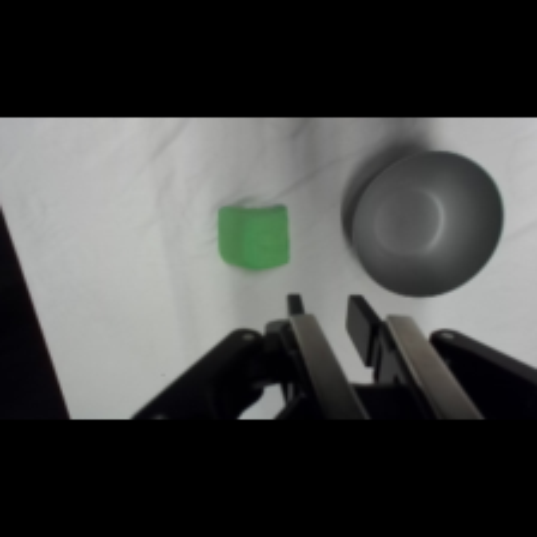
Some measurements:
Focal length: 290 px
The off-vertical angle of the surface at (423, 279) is 31°.
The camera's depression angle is 75°.
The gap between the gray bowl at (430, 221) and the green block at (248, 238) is 9 centimeters.
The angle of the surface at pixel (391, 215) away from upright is 89°.
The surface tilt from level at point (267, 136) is 0°.
